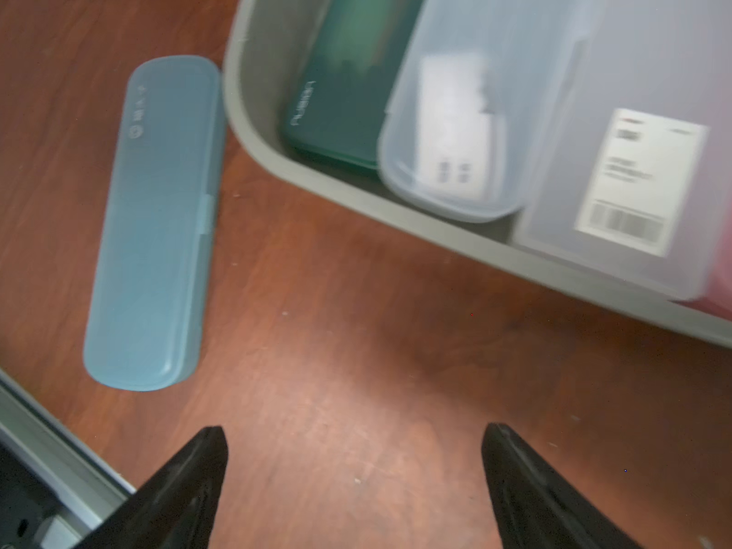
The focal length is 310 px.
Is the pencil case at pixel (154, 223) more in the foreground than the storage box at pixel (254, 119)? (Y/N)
N.

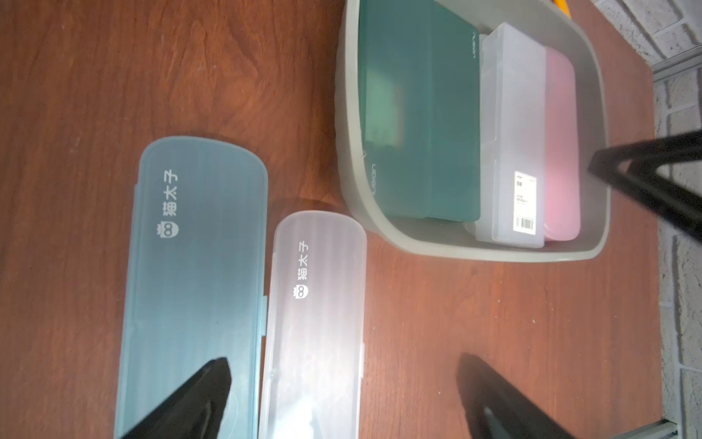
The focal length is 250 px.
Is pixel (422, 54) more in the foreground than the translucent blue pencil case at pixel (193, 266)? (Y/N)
N.

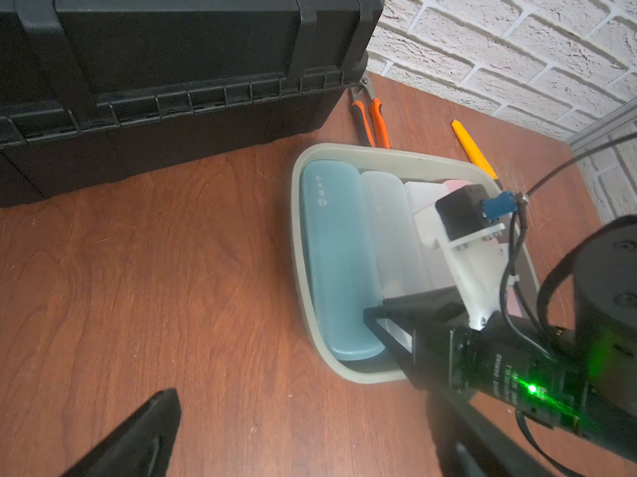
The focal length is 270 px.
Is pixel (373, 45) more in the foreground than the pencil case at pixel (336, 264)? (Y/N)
N.

